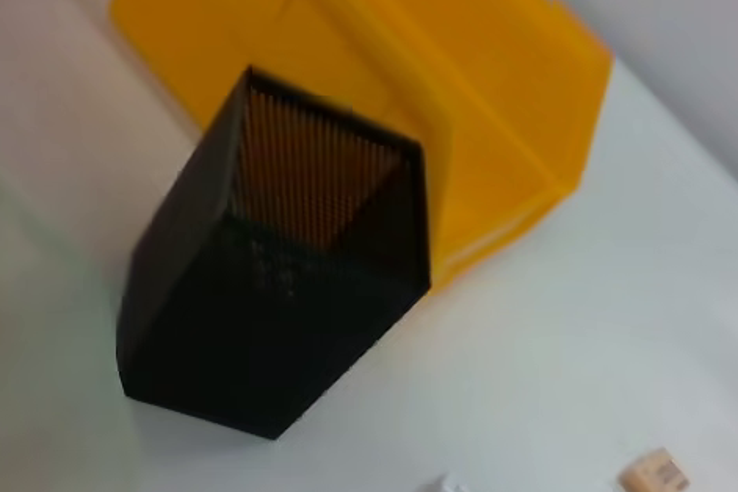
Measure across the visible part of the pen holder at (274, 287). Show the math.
Real size ~ 12.9 cm
Edge pixels: (211, 423), (352, 115)
Apparent size = sqrt((352 - 211)**2 + (423 - 115)**2) = 339 px
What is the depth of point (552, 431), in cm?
48.3
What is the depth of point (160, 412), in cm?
36.9
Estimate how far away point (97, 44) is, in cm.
48.3
